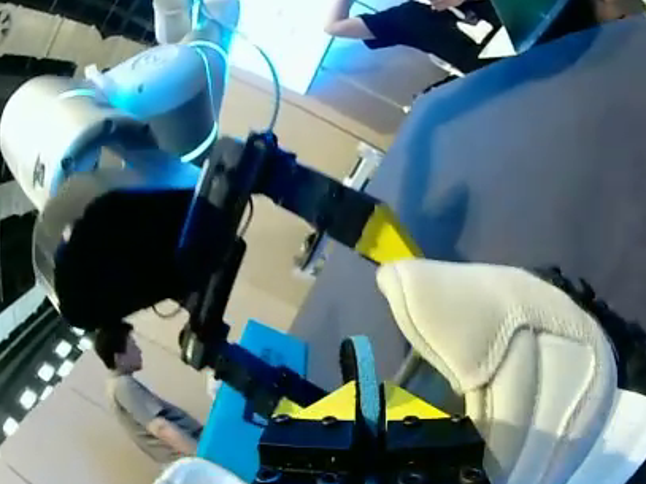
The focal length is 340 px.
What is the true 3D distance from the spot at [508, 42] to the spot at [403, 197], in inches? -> 28.2in.
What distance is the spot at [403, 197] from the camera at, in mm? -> 552mm.
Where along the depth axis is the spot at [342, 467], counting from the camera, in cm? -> 6.9cm.
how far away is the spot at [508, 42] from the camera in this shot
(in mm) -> 775mm.
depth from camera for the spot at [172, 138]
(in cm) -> 28.0cm.
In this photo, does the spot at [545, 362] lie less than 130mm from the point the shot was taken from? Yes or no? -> Yes.
